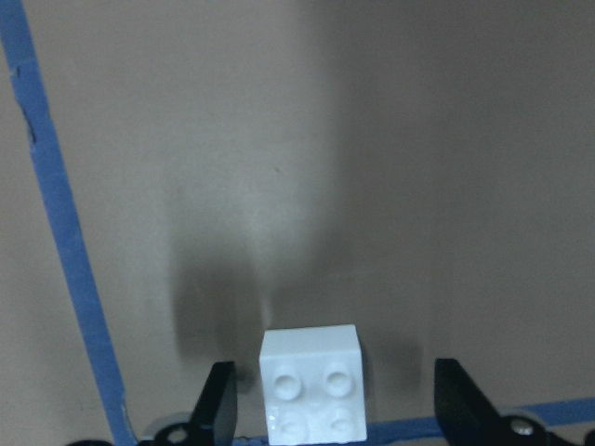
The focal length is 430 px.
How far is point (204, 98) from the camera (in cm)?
14.1
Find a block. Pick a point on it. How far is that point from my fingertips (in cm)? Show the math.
Where the fingertips would meet: pixel (333, 379), depth ~ 16.0 cm
Block: pixel (310, 366), depth ~ 14.2 cm
Forward = object depth - fingertip depth = 14.2 - 16.0 = -1.8 cm
Right of the fingertips ~ -0.9 cm
Down from the fingertips ~ -1.1 cm
Straight-line distance = sqrt(forward**2 + right**2 + down**2) = sqrt((-1.8)**2 + (-0.9)**2 + (-1.1)**2) = 2.3 cm
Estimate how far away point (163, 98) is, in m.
0.141
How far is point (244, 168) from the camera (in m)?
0.145
